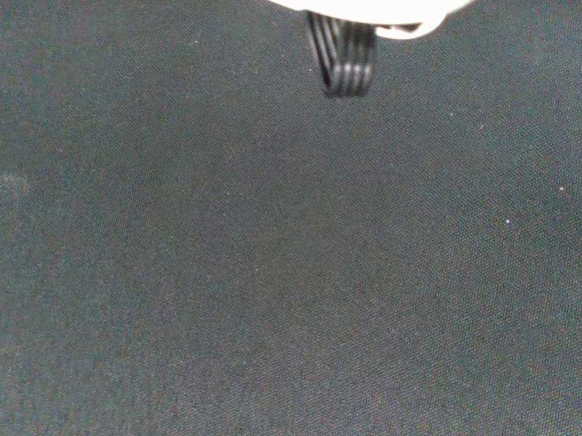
Prompt: Depth estimate for the surface at (447,302), please. Use inches.
Response: 7.4 inches

Prompt: What's the as-the-crow-flies distance from the surface at (551,315) to the surface at (50,58) in inches?
Response: 7.4 inches

Prompt: Calculate the distance from the surface at (253,111) to the surface at (49,128). Use inches.
Response: 2.8 inches

Prompt: How far does the camera sit from the surface at (253,111) in inches?
Response: 8.0 inches

Prompt: I want to know how far the surface at (551,315) is from the camera. Use inches.
Response: 7.2 inches

Prompt: The surface at (55,417): less than 10 inches from camera? Write 1 for yes and 0 for no.
Response: 1

Prompt: How far are the surface at (468,236) and the surface at (55,417) from each other in inches?
Response: 5.7 inches

